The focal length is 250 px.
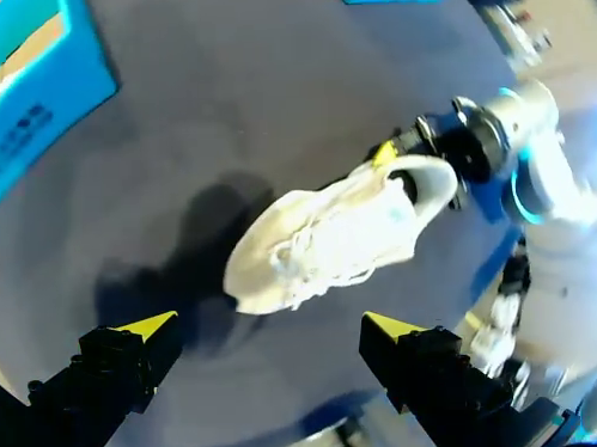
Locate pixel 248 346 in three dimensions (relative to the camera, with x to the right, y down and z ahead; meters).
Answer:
(-0.064, 0.164, 0.305)

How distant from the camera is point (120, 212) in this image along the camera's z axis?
25.1cm

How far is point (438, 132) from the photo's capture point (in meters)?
0.38

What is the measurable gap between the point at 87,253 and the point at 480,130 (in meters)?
0.51

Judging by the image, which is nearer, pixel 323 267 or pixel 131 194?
pixel 323 267

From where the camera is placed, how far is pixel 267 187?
0.990ft

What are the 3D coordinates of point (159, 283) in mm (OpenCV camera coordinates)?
(-168, 75, 270)

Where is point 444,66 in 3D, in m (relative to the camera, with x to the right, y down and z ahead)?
(0.320, -0.326, 0.393)

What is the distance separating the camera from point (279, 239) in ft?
0.80

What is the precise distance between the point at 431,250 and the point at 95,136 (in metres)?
0.53

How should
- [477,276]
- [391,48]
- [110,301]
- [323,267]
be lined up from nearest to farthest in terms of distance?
1. [323,267]
2. [110,301]
3. [391,48]
4. [477,276]

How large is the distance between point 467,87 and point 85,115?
712 mm

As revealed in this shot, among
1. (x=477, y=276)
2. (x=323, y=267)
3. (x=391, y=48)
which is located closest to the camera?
(x=323, y=267)

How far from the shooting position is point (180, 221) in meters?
0.27

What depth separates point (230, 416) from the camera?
303 millimetres

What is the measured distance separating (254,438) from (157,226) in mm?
387

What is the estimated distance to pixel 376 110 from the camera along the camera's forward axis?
34.2 cm

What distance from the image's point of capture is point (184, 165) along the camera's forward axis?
27.2 cm

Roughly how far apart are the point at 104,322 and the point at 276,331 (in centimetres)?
24.0

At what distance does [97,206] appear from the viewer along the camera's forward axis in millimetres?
241

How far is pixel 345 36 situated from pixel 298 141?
0.706 ft

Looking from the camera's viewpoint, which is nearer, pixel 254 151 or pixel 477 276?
pixel 254 151
